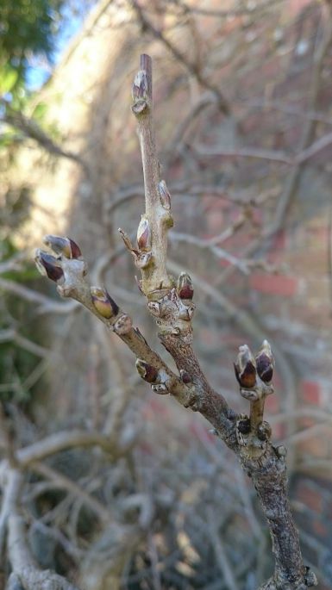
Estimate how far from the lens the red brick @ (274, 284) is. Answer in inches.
Approximately 86.4 inches.

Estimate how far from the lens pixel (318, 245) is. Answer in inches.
Approximately 77.6 inches.

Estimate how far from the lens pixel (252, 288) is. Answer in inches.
Approximately 92.0 inches.

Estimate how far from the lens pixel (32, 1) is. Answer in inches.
Approximately 94.2 inches.

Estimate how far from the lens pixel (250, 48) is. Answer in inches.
Approximately 88.4 inches.

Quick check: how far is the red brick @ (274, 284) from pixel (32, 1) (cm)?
Approximately 139.5 centimetres.

